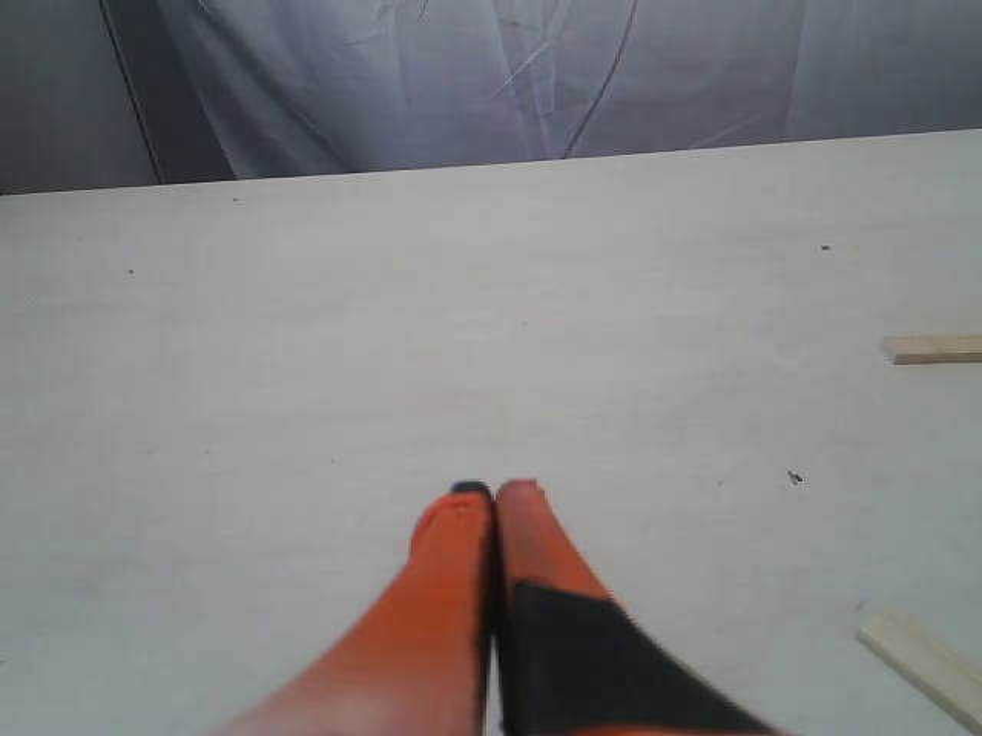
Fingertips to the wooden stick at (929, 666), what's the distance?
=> 9.2 inches.
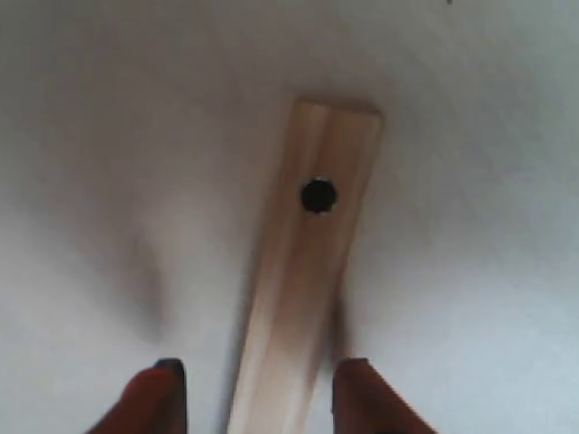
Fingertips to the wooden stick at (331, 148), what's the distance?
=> 2.1 inches.
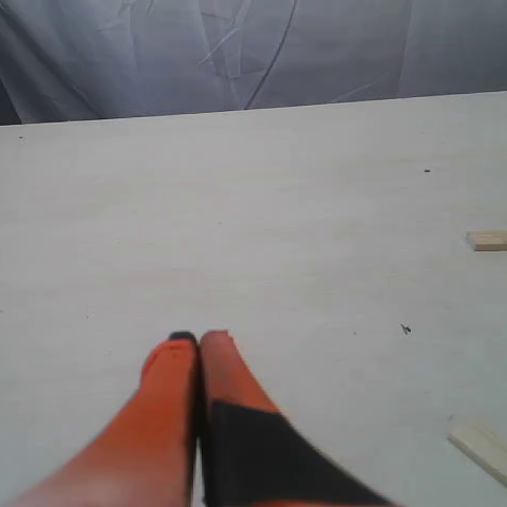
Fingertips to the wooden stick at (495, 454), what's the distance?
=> 9.3 inches.
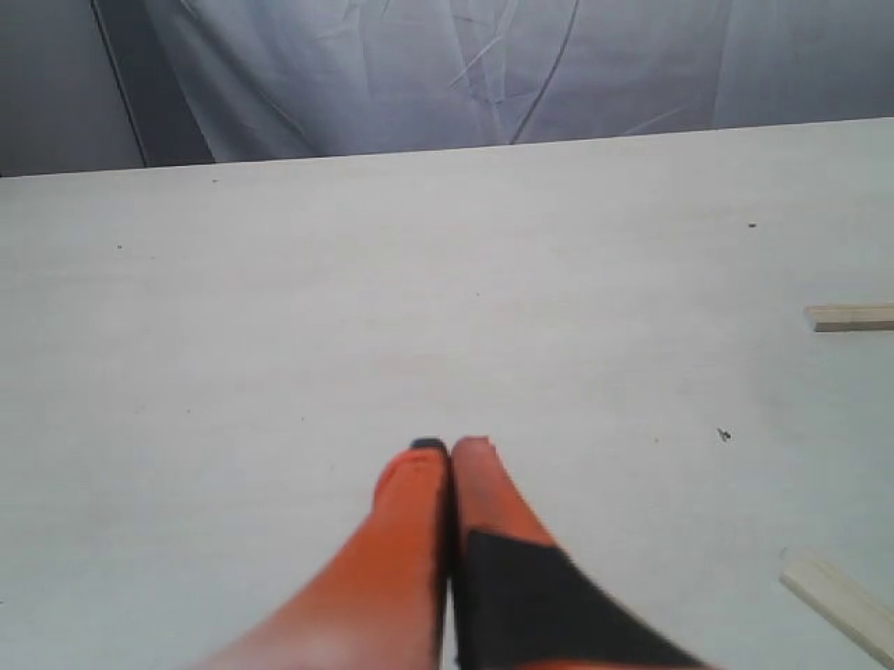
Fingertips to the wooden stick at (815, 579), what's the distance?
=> 9.2 inches.
